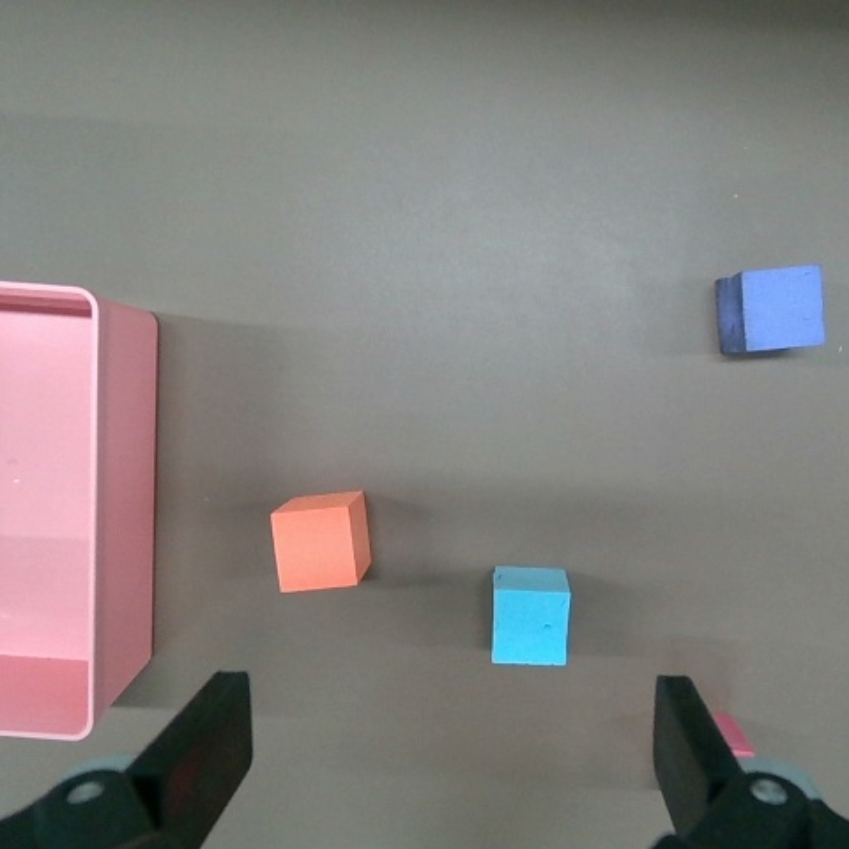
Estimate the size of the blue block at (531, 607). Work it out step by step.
Actual span ≈ 7.5 cm
Endpoints: (530, 664), (532, 569)
Span in pixels = √((532 - 530)² + (664 - 569)²) = 95 px
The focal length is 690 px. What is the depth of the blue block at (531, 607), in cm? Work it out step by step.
Depth = focal length · actual span / span in pixels = 690 · 7.5 / 95 = 54.5 cm
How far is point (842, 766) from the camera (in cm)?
60.1
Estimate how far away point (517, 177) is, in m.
0.548
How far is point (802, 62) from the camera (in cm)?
53.8
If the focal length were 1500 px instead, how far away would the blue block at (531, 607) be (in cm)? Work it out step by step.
Depth = focal length · actual span / span in pixels = 1500 · 7.5 / 95 = 118.4 cm
